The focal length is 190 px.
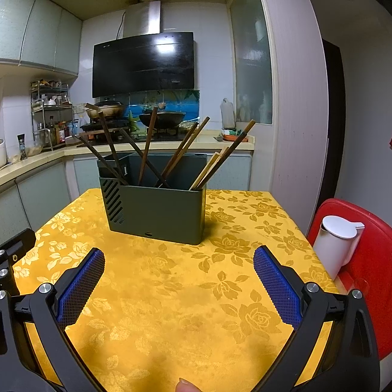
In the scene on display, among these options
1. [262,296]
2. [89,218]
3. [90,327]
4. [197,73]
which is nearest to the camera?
[90,327]

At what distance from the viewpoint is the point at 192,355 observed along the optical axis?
154 millimetres

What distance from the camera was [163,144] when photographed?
99.1cm

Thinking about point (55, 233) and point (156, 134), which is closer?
point (55, 233)

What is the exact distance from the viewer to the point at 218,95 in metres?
1.380

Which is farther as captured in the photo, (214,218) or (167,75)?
(167,75)

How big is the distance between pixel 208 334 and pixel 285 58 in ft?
3.114

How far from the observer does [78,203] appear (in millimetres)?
506

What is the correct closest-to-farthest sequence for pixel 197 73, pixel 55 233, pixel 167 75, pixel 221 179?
pixel 55 233
pixel 221 179
pixel 167 75
pixel 197 73

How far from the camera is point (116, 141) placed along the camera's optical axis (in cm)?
107.4

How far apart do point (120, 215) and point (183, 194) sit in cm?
15.0

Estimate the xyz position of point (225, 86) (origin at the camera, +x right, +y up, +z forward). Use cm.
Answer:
(26.7, 91.1, 135.1)

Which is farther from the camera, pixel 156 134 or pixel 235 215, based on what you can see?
pixel 156 134

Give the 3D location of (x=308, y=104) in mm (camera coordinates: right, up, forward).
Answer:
(527, 415, 658)

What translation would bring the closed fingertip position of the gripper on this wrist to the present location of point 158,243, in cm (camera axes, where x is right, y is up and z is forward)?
(-6.3, -5.7, 22.5)

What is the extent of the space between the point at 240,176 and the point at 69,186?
1132 millimetres

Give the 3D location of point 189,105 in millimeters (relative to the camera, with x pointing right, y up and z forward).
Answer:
(-41, 748, 1408)

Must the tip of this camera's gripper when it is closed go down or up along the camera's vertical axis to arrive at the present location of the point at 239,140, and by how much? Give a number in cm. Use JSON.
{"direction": "up", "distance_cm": 11.4}

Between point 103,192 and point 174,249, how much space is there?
18.4 cm

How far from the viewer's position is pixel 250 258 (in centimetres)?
31.8

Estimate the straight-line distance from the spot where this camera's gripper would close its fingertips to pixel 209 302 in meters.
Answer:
0.155

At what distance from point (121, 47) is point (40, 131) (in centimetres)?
93.1

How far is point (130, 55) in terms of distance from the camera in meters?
1.090

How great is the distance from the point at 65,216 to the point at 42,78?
4.587 ft

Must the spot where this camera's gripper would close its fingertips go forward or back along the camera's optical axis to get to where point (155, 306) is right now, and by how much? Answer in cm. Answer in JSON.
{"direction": "forward", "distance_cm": 9.2}

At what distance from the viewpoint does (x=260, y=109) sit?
0.885m

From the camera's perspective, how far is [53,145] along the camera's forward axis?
107.3 cm
